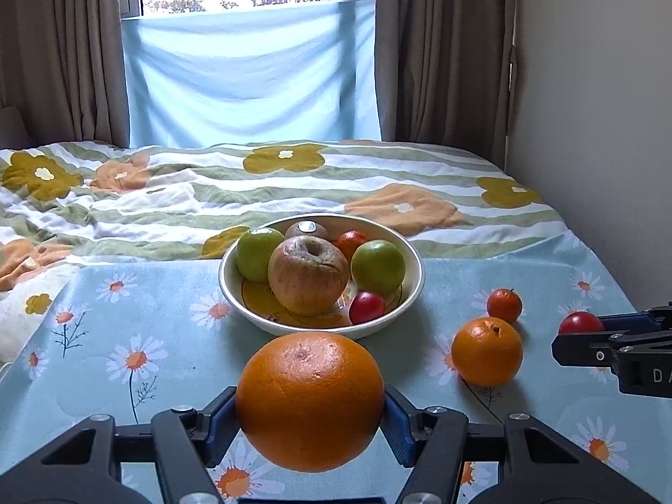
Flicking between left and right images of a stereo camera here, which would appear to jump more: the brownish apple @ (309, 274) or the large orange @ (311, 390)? the large orange
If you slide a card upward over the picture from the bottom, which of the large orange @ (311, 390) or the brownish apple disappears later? the brownish apple
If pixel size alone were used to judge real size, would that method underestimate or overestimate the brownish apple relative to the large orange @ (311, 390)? underestimate
